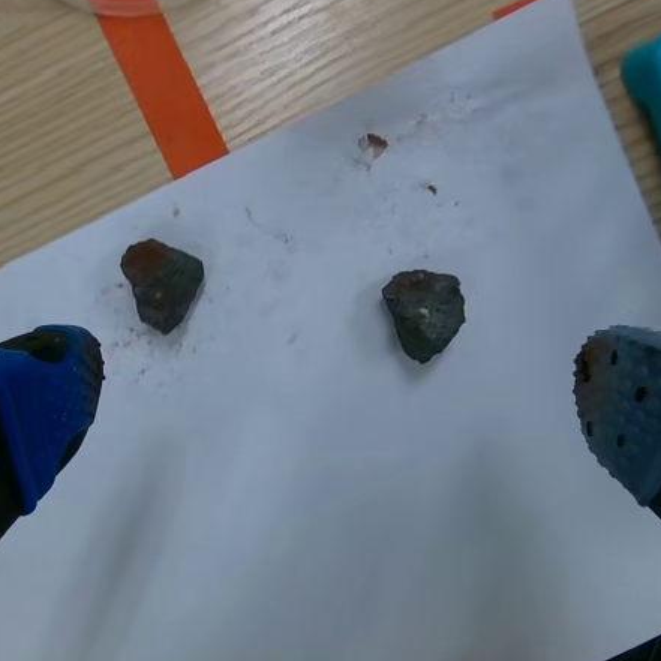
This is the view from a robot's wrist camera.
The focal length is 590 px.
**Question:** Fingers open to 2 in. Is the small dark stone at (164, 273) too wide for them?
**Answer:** No

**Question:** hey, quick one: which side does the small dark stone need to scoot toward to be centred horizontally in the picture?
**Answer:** Right

